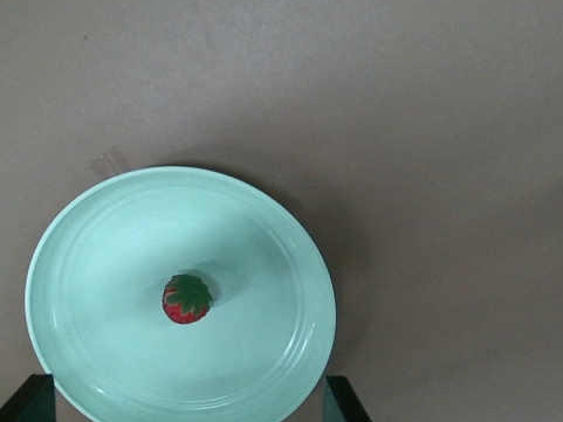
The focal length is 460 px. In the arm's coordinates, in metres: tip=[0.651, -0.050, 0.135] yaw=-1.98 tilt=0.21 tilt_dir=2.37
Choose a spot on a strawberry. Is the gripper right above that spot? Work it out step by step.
Strawberry: at (187, 297)
Spot straight below the gripper: (218, 253)
Error right in the picture ≈ -0.018 m
Error up in the picture ≈ -0.021 m
Picture right, in the arm's axes = (cos(yaw), sin(yaw)) = (cos(-1.98), sin(-1.98)) = (-0.398, -0.917)
Picture up, in the arm's axes = (-sin(yaw), cos(yaw)) = (0.917, -0.398)
Move = error right * picture right + error up * picture up = -0.018 * (-0.398, -0.917) + (-0.021) * (0.917, -0.398) = (-0.012, 0.025) m
Goal = tip + move = (0.651, -0.050) + (-0.012, 0.025) = (0.639, -0.025) m
Length of the move = sqrt((-0.012)^2 + 0.025^2) = 0.028 m
Lined up (within 0.02 m)? 0.028 >= 0.02, so no
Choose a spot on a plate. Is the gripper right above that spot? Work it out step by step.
Plate: at (208, 384)
Spot straight below the gripper: (218, 253)
Error right in the picture ≈ -0.008 m
Error up in the picture ≈ -0.096 m
Picture right, in the arm's axes = (cos(yaw), sin(yaw)) = (cos(-1.98), sin(-1.98)) = (-0.398, -0.917)
Picture up, in the arm's axes = (-sin(yaw), cos(yaw)) = (0.917, -0.398)
Move = error right * picture right + error up * picture up = -0.008 * (-0.398, -0.917) + (-0.096) * (0.917, -0.398) = (-0.085, 0.046) m
Goal = tip + move = (0.651, -0.050) + (-0.085, 0.046) = (0.566, -0.004) m
Length of the move = sqrt((-0.085)^2 + 0.046^2) = 0.097 m
Lined up (within 0.02 m)? 0.097 >= 0.02, so no
